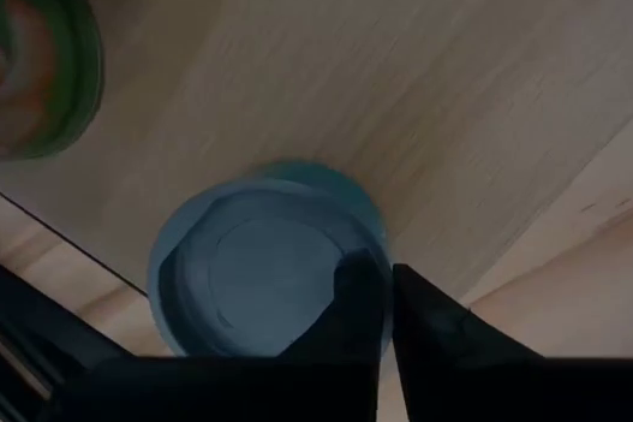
Measured from the fingertips, the can near (x=261, y=279) is 3.9 centimetres away.
